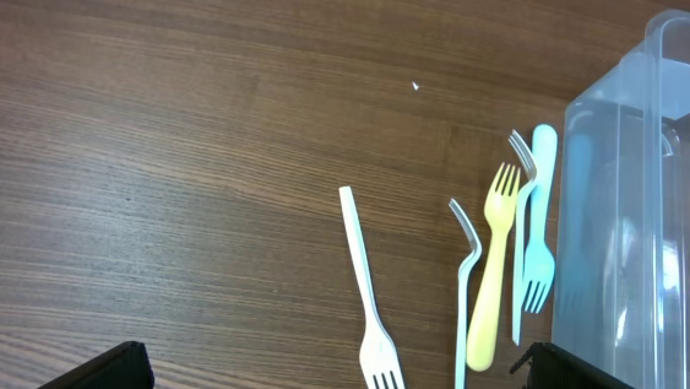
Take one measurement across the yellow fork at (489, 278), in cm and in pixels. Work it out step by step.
True span ≈ 16.5 cm
Opposite edges: (476, 369), (506, 164)
Span in pixels = √((506 − 476)² + (369 − 164)²) = 207 px
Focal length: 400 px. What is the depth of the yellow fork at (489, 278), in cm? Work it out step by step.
Depth = focal length × true span ÷ span in pixels = 400 × 16.5 ÷ 207 = 31.9 cm
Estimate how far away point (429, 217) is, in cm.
31.2
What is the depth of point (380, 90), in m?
0.332
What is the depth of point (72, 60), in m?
0.302
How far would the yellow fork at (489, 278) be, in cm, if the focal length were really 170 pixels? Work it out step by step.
Depth = focal length × true span ÷ span in pixels = 170 × 16.5 ÷ 207 = 13.6 cm
